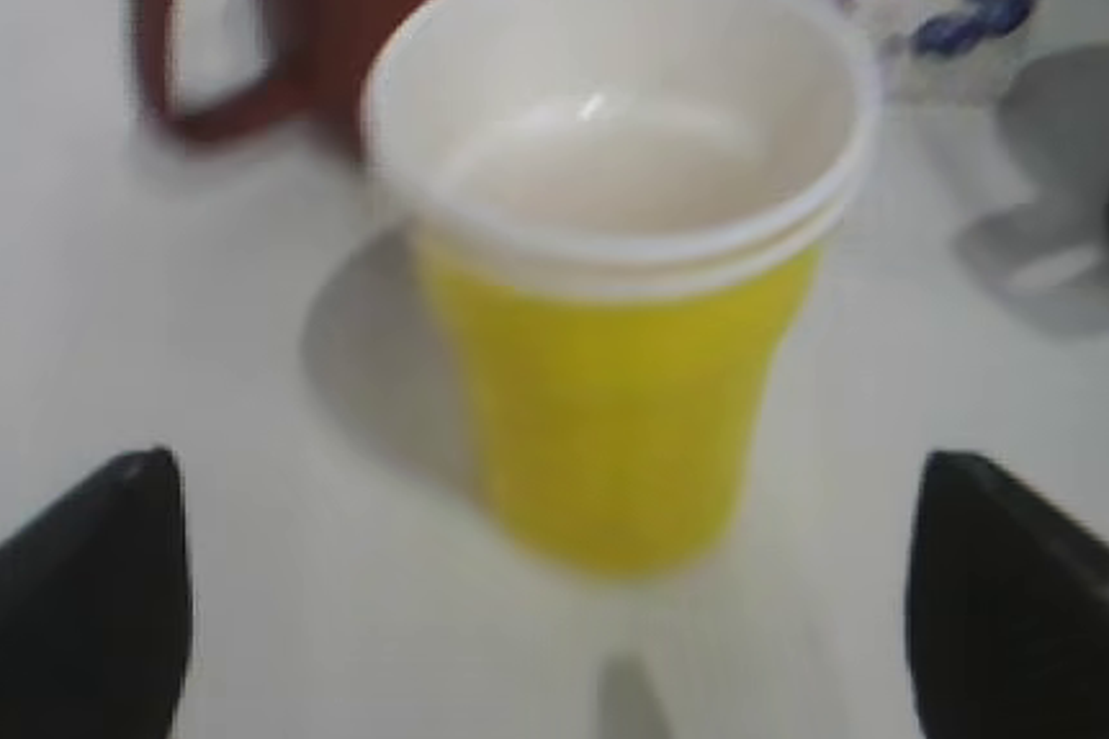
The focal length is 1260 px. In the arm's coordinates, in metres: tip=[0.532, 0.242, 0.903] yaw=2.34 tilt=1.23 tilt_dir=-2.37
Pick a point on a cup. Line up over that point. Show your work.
Cup: at (618, 374)
Going straight down, the gripper lands: below the picture
Gap right in the picture ≈ 0.011 m
Gap up in the picture ≈ 0.045 m
Picture right, in the arm's axes = (cos(yaw), sin(yaw)) = (cos(2.34), sin(2.34)) = (-0.696, 0.718)
Picture up, in the arm's axes = (-sin(yaw), cos(yaw)) = (-0.718, -0.696)
Move = gap right * picture right + gap up * picture up = 0.011 * (-0.696, 0.718) + 0.045 * (-0.718, -0.696) = (-0.040, -0.023) m
Target = tip + move = (0.532, 0.242) + (-0.040, -0.023) = (0.492, 0.219) m
Distance to move = sqrt((-0.040)^2 + (-0.023)^2) = 0.046 m
Lined up before moving (within 0.02 m)? 0.046 >= 0.02, so no
